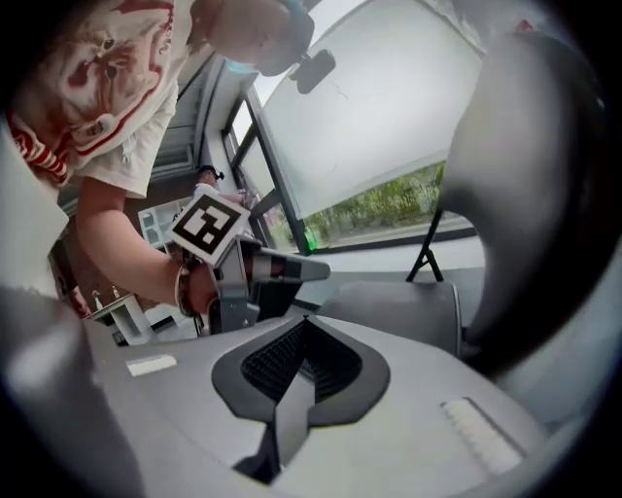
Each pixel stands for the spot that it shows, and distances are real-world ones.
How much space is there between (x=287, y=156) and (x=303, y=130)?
0.255 m

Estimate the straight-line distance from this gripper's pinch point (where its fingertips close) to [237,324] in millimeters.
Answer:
66

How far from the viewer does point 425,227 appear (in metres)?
0.682

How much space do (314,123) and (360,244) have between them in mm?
882

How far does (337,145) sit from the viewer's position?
805 millimetres

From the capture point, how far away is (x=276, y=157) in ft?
3.855

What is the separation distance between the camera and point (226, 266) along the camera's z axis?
0.120 m

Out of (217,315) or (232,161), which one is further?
(232,161)

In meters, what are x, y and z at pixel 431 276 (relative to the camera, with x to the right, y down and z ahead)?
(0.451, 0.106, 0.443)

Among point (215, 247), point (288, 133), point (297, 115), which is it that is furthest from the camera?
point (288, 133)

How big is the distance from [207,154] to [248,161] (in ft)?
2.781

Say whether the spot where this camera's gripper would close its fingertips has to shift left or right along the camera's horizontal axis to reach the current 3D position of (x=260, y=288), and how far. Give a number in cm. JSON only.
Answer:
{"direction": "left", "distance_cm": 5.0}

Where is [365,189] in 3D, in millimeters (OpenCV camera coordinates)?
(347, -349, 814)

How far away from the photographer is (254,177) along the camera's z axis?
5.044ft

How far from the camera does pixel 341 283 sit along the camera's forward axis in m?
0.758

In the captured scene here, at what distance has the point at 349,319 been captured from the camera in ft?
1.210

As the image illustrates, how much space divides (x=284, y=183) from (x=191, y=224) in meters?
1.225

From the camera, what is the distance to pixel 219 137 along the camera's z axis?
168.1cm

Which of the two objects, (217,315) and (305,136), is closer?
(217,315)

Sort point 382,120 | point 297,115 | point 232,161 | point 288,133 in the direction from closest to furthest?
1. point 382,120
2. point 297,115
3. point 288,133
4. point 232,161

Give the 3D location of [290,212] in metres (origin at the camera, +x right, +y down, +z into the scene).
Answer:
(-0.149, -0.298, 1.227)

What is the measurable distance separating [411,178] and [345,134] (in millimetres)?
459

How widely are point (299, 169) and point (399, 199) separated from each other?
0.753 m

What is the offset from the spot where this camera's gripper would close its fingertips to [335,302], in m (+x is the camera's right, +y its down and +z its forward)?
(0.099, 0.128, 0.356)

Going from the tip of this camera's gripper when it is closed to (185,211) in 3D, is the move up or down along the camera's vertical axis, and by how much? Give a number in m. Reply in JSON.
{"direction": "up", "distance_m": 0.089}

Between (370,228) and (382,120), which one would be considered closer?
(382,120)

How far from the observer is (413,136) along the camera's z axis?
1.728ft
